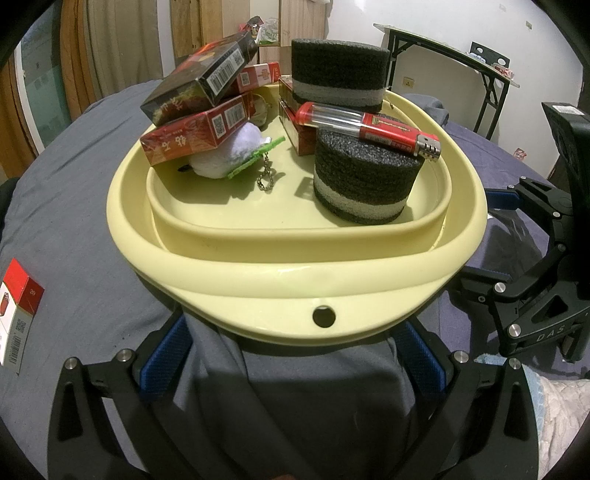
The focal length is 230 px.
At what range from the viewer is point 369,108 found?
12.2 cm

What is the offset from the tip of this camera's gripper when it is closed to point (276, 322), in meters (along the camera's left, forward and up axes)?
(0.005, -0.062, 0.009)

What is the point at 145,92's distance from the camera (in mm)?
314

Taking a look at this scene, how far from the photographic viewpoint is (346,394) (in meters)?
0.086

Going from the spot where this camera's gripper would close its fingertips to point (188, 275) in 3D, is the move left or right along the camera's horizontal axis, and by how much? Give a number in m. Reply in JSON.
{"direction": "left", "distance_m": 0.037}

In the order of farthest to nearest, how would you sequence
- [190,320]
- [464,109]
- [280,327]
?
[464,109], [190,320], [280,327]

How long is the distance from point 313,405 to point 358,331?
0.049m

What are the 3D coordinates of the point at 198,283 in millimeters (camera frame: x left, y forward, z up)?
(33, 74, -14)

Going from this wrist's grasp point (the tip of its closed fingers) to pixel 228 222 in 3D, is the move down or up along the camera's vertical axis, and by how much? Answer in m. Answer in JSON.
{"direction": "up", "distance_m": 0.047}

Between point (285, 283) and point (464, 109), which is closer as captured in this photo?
point (285, 283)

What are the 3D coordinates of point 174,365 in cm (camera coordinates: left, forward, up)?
(5.5, 8.4, -5.8)

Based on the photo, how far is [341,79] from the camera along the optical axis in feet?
0.354

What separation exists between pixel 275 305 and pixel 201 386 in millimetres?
61

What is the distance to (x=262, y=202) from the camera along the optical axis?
5.79 inches

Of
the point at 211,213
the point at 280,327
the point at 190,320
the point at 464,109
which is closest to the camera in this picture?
the point at 280,327

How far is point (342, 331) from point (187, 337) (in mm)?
77

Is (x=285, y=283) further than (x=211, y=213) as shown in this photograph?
No

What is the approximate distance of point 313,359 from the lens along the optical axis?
3.83 inches

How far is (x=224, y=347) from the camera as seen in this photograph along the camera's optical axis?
91mm

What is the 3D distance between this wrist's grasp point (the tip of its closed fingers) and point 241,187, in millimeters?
85

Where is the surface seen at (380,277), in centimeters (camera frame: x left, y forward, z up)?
(-3.0, 7.3, -1.2)

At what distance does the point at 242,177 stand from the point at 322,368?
0.445ft

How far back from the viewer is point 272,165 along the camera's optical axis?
6.60 inches

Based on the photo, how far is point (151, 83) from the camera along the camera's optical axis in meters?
0.353

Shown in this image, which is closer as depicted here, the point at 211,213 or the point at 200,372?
the point at 200,372

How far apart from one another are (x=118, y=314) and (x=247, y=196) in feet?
0.377
